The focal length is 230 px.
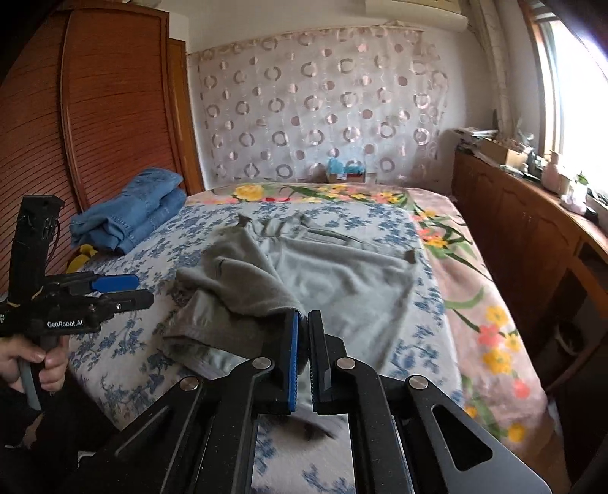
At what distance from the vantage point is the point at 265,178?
83.49 inches

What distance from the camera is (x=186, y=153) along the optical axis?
192.7 centimetres

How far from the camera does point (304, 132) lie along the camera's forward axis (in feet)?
6.02

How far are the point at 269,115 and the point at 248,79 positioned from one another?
1.341 ft

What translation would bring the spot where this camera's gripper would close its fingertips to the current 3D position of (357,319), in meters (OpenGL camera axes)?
(0.046, -0.010, -0.066)

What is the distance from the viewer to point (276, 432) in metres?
0.12

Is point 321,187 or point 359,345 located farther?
point 321,187

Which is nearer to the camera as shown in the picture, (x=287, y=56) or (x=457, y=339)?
(x=457, y=339)

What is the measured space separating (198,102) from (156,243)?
217.8 centimetres

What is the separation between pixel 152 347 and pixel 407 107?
2119 millimetres

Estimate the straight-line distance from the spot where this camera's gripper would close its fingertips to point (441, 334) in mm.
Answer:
124

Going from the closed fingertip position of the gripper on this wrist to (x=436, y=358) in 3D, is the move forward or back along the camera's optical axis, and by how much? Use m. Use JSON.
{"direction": "forward", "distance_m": 0.024}

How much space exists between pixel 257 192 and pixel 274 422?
1.26 metres

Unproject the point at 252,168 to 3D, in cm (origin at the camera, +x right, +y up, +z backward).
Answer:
(-44.7, 88.5, -209.0)

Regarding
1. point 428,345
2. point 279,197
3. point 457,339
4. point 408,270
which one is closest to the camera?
point 428,345

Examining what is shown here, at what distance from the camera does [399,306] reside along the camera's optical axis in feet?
0.66

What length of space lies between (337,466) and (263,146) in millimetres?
2212

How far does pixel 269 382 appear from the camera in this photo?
7.5 cm

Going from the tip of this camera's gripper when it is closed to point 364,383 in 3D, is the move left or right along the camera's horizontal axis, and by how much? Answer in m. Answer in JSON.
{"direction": "right", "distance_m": 0.019}

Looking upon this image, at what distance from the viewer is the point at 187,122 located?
5.965ft

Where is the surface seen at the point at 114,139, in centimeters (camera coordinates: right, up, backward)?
(-83.5, 55.8, -73.0)

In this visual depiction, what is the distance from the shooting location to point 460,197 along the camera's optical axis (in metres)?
1.58

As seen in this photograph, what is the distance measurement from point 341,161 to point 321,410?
209.0cm

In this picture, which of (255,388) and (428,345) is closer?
(255,388)

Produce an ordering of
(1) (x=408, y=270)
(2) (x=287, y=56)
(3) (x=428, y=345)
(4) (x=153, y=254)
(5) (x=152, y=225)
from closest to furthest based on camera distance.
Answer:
(3) (x=428, y=345) < (1) (x=408, y=270) < (4) (x=153, y=254) < (5) (x=152, y=225) < (2) (x=287, y=56)

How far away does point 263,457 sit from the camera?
0.350 ft

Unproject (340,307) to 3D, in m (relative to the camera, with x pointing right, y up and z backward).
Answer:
(0.035, -0.038, -0.210)
